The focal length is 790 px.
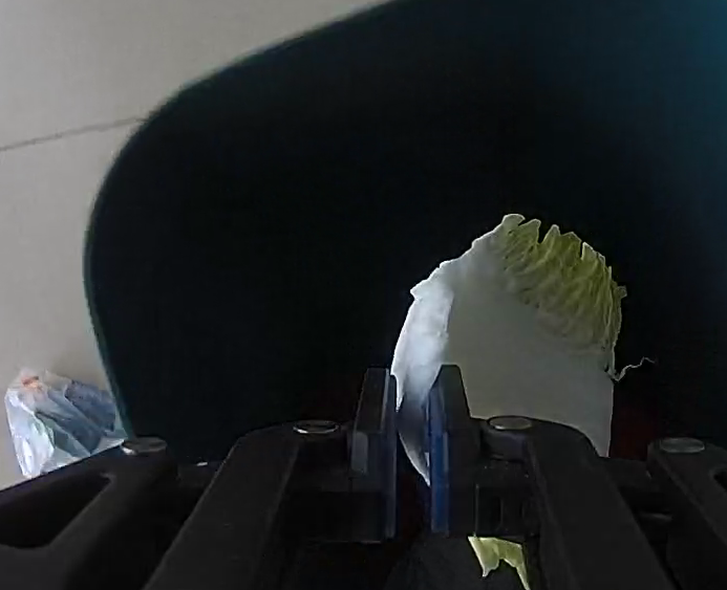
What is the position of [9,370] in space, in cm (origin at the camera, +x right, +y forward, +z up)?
(-23.8, 48.8, -5.6)

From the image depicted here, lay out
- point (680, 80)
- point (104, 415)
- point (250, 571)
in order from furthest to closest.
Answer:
point (104, 415) → point (680, 80) → point (250, 571)

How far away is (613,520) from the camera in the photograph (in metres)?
0.08

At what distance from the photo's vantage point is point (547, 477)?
0.09 metres

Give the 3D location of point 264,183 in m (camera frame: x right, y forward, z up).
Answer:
(-0.036, 0.278, 0.040)

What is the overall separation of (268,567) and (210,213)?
7.99 inches

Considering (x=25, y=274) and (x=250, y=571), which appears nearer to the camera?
(x=250, y=571)

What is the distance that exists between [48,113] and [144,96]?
7.9cm

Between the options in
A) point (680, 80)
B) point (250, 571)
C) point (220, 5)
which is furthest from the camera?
point (220, 5)

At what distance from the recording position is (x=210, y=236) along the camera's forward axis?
0.27 m

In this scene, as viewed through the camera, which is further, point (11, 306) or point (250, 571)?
point (11, 306)

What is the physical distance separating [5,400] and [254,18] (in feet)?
1.10

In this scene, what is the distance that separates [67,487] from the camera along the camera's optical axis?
87 mm

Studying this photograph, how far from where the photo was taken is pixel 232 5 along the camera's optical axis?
1.888 ft

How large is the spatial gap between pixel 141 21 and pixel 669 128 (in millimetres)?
442

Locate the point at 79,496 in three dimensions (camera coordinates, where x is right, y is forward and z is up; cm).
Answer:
(-3.4, 8.7, -2.5)

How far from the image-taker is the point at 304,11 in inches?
22.46

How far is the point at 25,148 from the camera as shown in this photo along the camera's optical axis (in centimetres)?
54.3

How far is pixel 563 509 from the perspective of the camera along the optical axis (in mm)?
80

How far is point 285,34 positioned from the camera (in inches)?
22.24

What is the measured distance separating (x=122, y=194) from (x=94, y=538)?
160mm

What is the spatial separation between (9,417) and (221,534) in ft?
1.50

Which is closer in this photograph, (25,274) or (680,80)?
(680,80)
